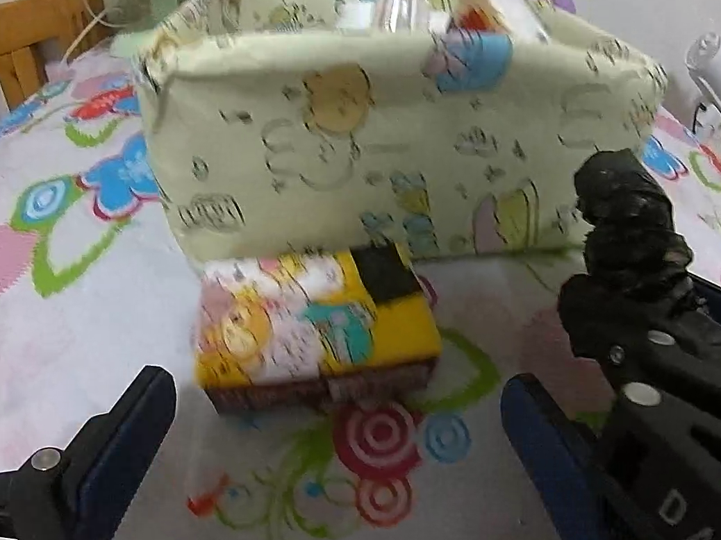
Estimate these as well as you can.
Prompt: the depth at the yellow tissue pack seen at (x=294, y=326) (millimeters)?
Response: 127 mm

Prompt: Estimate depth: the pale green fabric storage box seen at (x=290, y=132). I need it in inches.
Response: 4.8 in

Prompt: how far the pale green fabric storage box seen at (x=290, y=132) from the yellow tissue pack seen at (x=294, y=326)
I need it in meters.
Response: 0.058 m

